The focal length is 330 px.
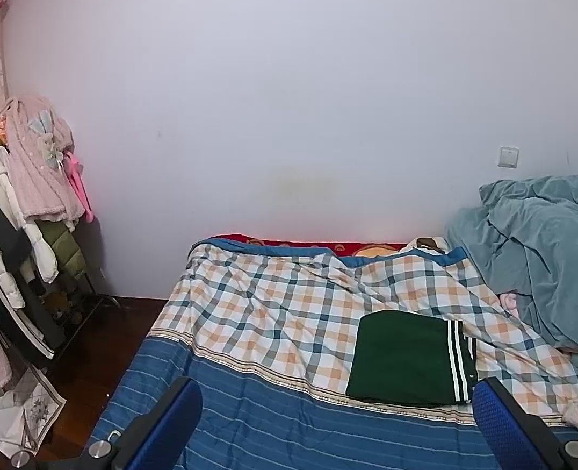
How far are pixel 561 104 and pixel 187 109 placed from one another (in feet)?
4.976

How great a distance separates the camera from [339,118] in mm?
1177

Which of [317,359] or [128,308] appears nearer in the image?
[317,359]

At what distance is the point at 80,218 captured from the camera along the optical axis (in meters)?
1.614

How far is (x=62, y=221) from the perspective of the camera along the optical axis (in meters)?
1.344

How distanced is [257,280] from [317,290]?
23.2cm

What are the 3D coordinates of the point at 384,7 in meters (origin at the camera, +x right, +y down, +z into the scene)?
(0.292, -0.818, 0.928)

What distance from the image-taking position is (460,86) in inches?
39.95

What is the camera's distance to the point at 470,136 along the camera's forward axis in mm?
1100

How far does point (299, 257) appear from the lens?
4.157 feet

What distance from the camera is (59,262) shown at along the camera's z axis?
131.3 cm

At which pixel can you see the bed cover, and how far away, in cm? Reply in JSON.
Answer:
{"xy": [279, 304], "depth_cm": 107.2}

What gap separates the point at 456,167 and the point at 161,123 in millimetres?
1235

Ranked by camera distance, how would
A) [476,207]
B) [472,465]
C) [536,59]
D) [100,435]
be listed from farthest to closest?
[476,207], [536,59], [100,435], [472,465]

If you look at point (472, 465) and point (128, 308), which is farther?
point (128, 308)

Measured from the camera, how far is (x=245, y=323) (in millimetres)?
1016

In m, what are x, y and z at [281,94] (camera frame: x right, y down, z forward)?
(-0.041, -0.530, 1.170)

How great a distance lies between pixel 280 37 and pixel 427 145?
0.686 metres

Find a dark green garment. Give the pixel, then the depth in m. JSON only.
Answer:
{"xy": [408, 358], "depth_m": 0.798}
